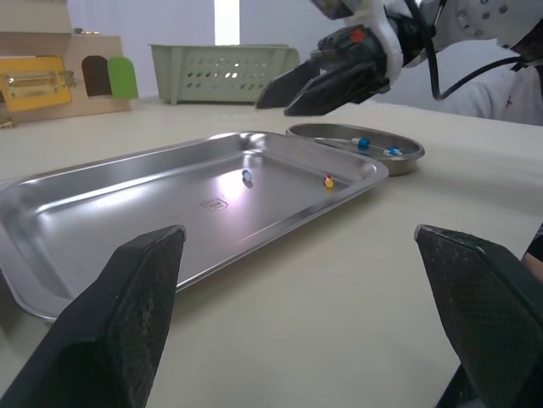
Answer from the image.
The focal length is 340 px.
Operator: What's the distance from my viewpoint to the point at (41, 246) (cm)? Return JSON.
Robot: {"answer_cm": 22.6}
Operator: What's the distance from my viewpoint to the point at (16, 222) (cm)? Return JSON.
Robot: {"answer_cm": 25.2}
Operator: What's the distance from my viewpoint to the point at (133, 250) (cm)? Return JSON.
Robot: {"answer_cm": 7.5}
Operator: What's the distance from my viewpoint to the point at (197, 191) (cm)? Return JSON.
Robot: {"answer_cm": 32.1}
